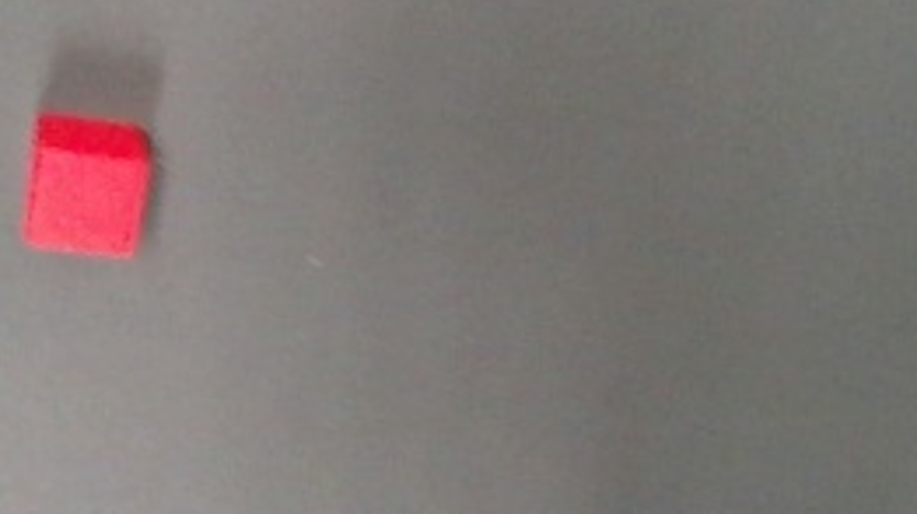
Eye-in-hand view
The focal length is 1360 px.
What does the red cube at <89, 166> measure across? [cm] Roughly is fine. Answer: Just about 4 centimeters.
